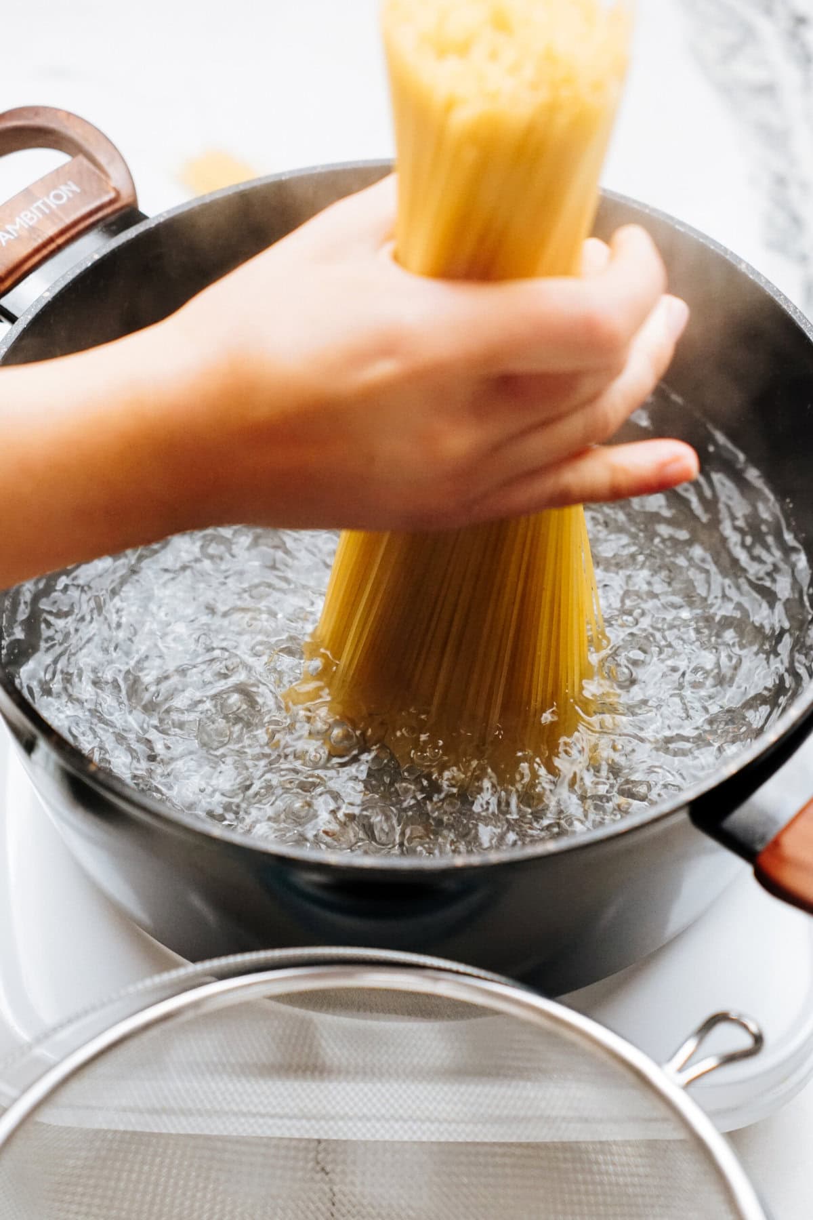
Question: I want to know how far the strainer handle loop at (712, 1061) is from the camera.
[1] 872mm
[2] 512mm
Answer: 2

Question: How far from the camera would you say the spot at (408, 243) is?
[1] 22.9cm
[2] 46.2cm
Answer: 2

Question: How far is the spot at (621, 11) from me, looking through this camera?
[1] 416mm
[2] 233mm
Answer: 1

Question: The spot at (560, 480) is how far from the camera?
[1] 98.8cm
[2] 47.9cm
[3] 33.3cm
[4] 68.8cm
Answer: 2

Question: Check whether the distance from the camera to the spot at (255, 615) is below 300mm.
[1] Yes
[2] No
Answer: 2

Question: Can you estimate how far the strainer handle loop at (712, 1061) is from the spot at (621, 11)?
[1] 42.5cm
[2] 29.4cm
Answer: 2

